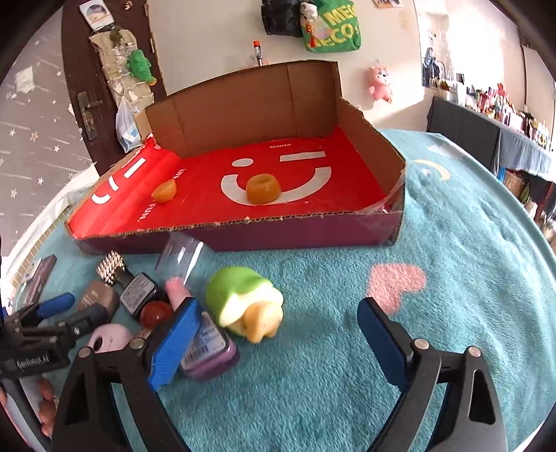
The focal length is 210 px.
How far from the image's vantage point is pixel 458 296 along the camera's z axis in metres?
0.11

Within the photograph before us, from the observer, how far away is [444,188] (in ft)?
0.64

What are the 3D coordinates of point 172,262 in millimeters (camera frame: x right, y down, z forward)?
(-72, 14, 132)

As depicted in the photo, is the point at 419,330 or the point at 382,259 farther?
the point at 382,259

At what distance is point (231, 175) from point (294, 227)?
6.89 inches

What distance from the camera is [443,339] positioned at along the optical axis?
0.09m

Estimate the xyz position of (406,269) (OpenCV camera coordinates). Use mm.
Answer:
(94, 21, 135)

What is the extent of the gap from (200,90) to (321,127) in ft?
0.72

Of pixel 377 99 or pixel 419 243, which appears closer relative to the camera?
pixel 419 243

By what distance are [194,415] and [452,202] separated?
0.30 m

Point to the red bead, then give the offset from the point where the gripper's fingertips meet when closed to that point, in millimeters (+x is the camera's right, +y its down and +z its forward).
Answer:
[156,312], offset (-81, 10, -11)

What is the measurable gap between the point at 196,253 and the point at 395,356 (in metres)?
0.13

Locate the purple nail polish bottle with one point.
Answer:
(209, 351)

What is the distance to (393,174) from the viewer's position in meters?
0.12

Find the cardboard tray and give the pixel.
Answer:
(313,235)

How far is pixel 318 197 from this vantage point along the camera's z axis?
0.680 feet

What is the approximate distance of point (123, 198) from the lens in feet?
0.84

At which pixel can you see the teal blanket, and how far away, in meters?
[455, 313], 0.101 meters

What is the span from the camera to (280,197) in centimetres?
21.6

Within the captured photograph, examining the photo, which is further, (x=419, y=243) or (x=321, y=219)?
(x=419, y=243)

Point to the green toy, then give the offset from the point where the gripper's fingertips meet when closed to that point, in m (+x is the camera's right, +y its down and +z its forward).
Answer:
[245, 306], offset (-0.018, -0.003, -0.023)

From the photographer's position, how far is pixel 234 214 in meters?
0.21
